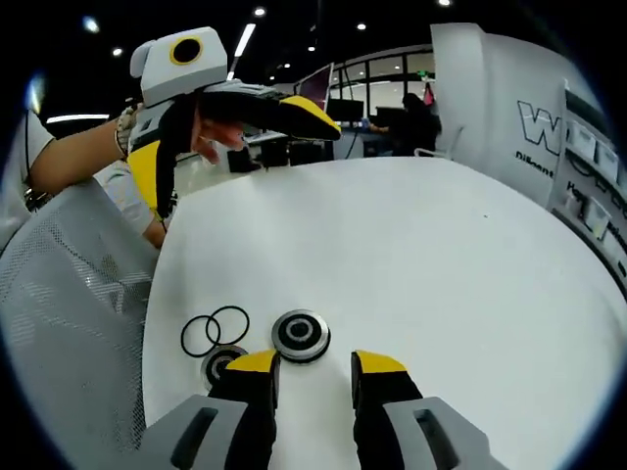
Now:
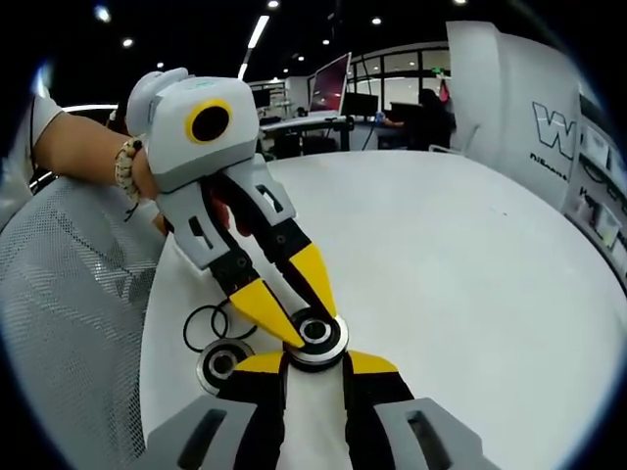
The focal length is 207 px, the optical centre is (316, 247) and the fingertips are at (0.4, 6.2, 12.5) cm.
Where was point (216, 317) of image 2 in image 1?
[209, 326]
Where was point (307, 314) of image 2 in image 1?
[294, 315]
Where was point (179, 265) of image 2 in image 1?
[173, 277]
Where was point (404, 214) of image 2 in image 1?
[386, 222]
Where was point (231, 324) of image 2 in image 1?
[224, 331]
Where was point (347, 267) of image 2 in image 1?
[332, 271]
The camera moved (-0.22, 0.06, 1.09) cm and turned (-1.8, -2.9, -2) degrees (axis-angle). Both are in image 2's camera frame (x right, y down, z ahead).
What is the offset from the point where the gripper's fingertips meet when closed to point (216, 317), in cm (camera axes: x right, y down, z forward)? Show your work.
In image 1: (209, 326)
Lens distortion: too large to triangulate
Depth by eye ≈ 15.1 cm
Right of the camera ≈ -8.3 cm
Down from the camera ≈ 5.8 cm
From the fingertips = (right, down, depth) − fingertips = (-8.3, 5.8, 15.1) − (0.4, 6.2, 12.5) = (-8.7, -0.4, 2.6) cm
If I closed now, would that point be between the fingertips? no
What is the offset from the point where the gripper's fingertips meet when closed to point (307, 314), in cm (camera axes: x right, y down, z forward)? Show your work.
In image 1: (294, 315)
Lens distortion: small
Without the rotation = (294, 315) rotated by (1.8, 2.9, 2) degrees = (302, 307)
Parallax in y = 307 − 314 = -7 px, too small to triangulate
Depth by eye ≈ 13.1 cm
Right of the camera ≈ -0.6 cm
Down from the camera ≈ 4.4 cm
From the fingertips = (right, down, depth) − fingertips = (-0.6, 4.4, 13.1) − (0.4, 6.2, 12.5) = (-1.0, -1.8, 0.6) cm
If I closed now, would that point be between the fingertips? maybe
